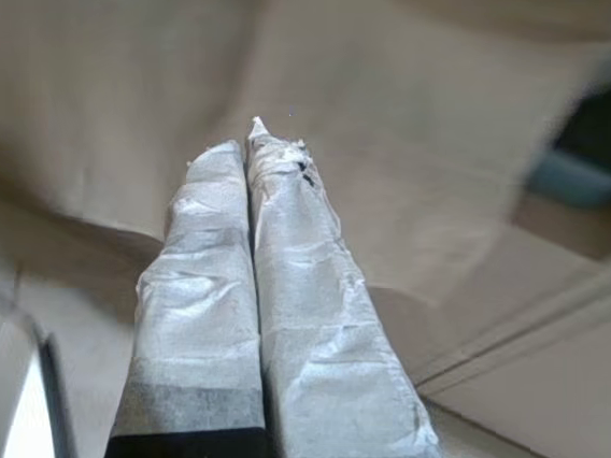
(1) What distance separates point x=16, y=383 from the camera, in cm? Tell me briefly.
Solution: Point x=16, y=383 appears at a camera distance of 48.1 centimeters.
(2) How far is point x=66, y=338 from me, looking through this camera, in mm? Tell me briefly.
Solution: In camera coordinates, point x=66, y=338 has a depth of 728 millimeters.
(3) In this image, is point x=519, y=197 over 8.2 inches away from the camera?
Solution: Yes
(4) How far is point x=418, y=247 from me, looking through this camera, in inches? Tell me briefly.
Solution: Along the camera's viewing axis, point x=418, y=247 is 16.1 inches out.
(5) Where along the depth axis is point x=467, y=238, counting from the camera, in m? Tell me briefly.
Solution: The camera is separated from point x=467, y=238 by 0.393 meters.
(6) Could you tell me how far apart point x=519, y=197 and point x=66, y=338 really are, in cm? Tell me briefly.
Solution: A string stretched from point x=519, y=197 to point x=66, y=338 would measure 52.6 centimeters.
